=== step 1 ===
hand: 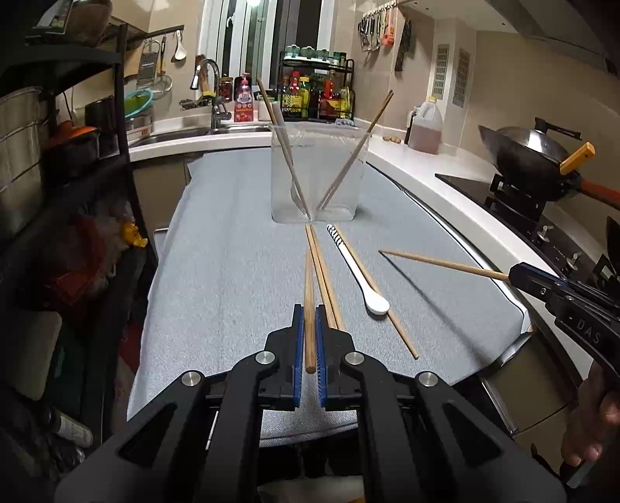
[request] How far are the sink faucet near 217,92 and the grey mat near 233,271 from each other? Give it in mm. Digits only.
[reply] 1116
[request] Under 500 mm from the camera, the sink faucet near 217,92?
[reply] no
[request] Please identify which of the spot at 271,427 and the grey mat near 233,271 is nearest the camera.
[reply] spot at 271,427
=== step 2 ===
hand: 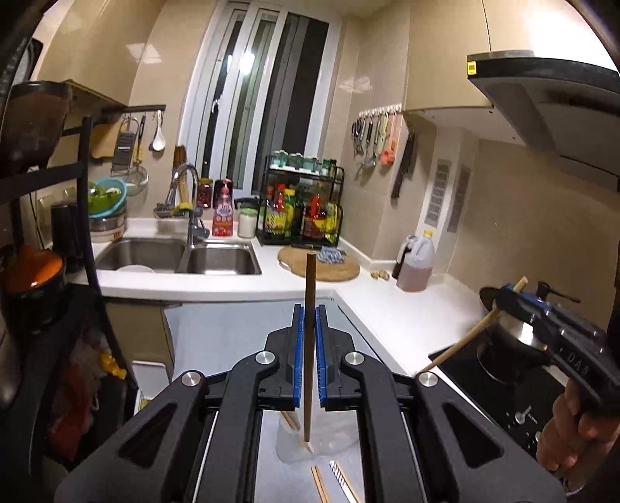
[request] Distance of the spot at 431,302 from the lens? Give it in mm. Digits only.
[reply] 812
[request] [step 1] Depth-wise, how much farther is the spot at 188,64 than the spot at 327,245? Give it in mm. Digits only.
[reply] 521
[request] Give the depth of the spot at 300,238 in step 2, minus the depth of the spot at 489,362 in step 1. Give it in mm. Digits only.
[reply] 1000
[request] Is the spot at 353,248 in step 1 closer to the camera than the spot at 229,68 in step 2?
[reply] yes
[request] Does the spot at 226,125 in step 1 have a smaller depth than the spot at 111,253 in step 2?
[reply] no
